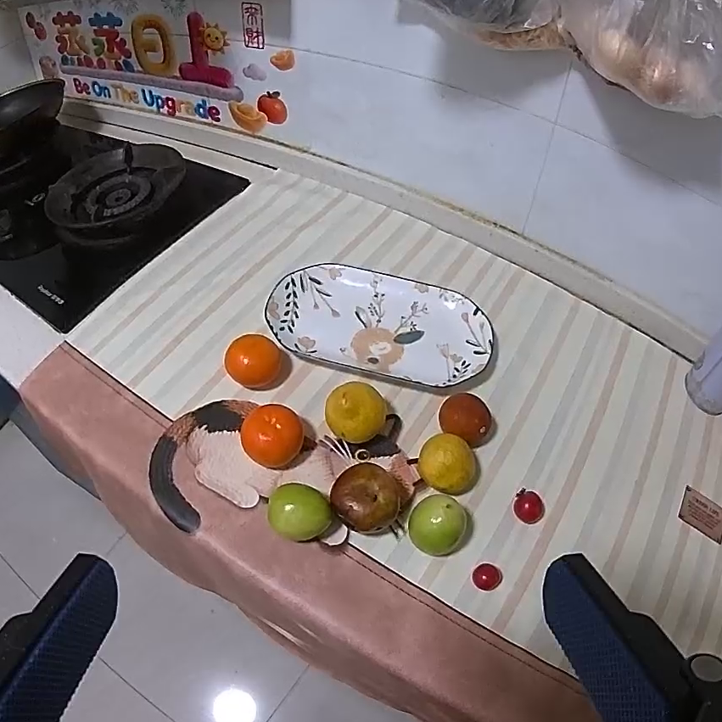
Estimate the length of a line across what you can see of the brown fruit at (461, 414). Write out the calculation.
Real span ≈ 5.6 cm
Opposite edges: (441, 405), (490, 428)
Span in the image = √((490 - 441)² + (428 - 405)²) = 54 px
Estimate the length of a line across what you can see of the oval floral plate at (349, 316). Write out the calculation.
Real span ≈ 27.5 cm
Opposite edges: (269, 297), (492, 351)
Span in the image = √((492 - 269)² + (351 - 297)²) = 229 px
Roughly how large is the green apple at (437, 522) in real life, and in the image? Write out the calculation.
Real span ≈ 5.6 cm
Opposite edges: (423, 552), (450, 497)
Span in the image = √((450 - 423)² + (552 - 497)²) = 61 px
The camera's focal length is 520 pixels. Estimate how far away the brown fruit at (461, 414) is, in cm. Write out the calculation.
Distance = focal length × real span / span in the image = 520 × 5.6 / 54 = 53.9 cm
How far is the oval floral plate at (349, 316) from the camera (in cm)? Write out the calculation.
Distance = focal length × real span / span in the image = 520 × 27.5 / 229 = 62.4 cm
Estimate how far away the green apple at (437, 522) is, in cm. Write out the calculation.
Distance = focal length × real span / span in the image = 520 × 5.6 / 61 = 47.7 cm
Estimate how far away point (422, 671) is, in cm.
42.1
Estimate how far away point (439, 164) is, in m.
0.662
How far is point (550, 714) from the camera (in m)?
0.391
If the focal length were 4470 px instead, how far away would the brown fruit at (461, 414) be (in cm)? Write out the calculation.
Distance = focal length × real span / span in the image = 4470 × 5.6 / 54 = 463.6 cm
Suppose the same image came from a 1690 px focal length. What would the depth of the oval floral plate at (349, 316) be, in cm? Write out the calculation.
Distance = focal length × real span / span in the image = 1690 × 27.5 / 229 = 202.9 cm
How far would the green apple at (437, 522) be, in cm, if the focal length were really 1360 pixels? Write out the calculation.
Distance = focal length × real span / span in the image = 1360 × 5.6 / 61 = 124.9 cm
